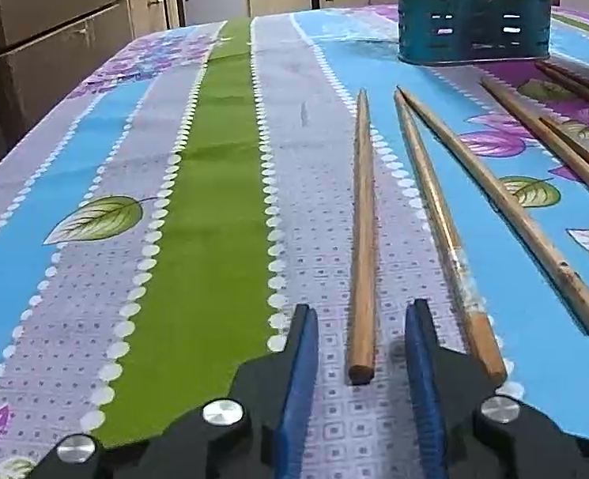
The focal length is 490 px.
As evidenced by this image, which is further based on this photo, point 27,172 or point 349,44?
point 349,44

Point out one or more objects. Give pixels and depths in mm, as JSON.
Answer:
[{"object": "wooden chopstick", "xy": [362, 236], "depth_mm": 166}, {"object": "flowered tablecloth", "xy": [171, 236], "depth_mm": 184}]

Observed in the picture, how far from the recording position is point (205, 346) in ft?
0.439

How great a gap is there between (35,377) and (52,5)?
807 mm

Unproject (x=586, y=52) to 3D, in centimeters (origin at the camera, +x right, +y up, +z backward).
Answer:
(27.7, 17.9, -38.0)

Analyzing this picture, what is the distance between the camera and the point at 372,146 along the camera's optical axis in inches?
9.27

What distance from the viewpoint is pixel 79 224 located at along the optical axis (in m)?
0.200

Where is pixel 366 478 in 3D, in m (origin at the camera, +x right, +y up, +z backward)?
(0.014, -0.051, -0.094)

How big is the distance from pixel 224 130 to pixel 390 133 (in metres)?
0.096

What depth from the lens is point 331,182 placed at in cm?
20.6

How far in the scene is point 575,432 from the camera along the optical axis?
9.2 centimetres

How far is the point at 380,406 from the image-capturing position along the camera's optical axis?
0.360ft

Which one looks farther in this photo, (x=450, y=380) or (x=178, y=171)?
(x=178, y=171)

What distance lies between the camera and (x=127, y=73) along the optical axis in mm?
446

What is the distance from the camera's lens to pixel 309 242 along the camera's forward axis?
0.560ft

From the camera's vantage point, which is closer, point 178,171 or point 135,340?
point 135,340

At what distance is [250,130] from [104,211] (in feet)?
0.330

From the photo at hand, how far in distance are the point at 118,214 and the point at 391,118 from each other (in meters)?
0.156
